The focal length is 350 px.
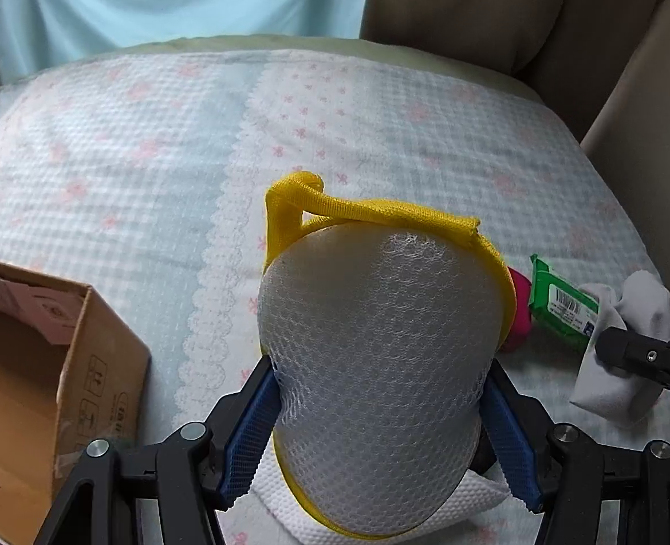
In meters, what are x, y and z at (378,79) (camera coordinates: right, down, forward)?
(0.058, -0.295, 0.478)

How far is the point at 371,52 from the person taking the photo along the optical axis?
1.778 feet

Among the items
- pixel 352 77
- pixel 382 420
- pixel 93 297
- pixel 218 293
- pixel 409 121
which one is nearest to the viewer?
pixel 382 420

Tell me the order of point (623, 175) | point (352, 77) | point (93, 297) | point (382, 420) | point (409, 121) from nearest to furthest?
1. point (382, 420)
2. point (93, 297)
3. point (409, 121)
4. point (352, 77)
5. point (623, 175)

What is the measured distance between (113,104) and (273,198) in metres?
0.525

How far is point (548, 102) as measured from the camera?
61.4 centimetres

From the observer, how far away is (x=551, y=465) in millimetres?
60

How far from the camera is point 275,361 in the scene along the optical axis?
105 mm

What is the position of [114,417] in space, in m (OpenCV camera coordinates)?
(-0.148, 0.093, 0.183)

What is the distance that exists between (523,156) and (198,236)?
412 mm

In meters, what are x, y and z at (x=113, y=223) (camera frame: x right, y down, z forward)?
(-0.231, -0.049, 0.309)

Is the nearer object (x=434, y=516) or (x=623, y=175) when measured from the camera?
(x=434, y=516)

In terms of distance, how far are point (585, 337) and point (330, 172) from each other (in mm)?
295

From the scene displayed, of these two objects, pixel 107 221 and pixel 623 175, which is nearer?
pixel 107 221

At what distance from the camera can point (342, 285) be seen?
0.294ft

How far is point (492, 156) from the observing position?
0.408 m

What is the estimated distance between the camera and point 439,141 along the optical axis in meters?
0.403

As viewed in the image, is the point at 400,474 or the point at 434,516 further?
the point at 434,516

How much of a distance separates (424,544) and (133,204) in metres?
0.398

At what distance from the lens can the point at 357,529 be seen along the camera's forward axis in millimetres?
98

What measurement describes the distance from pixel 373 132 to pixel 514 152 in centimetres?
19.4

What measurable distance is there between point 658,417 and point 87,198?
665 mm

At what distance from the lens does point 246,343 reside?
26.4 cm
